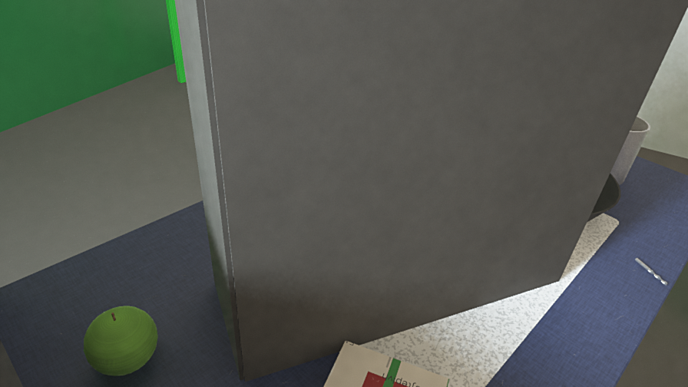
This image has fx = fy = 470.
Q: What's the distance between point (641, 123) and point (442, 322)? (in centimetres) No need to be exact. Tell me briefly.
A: Somewhere around 58 cm.
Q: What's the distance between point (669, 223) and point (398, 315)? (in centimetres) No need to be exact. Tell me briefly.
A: Somewhere around 56 cm.
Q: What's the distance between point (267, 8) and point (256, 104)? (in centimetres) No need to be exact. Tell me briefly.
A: Somewhere around 7 cm.
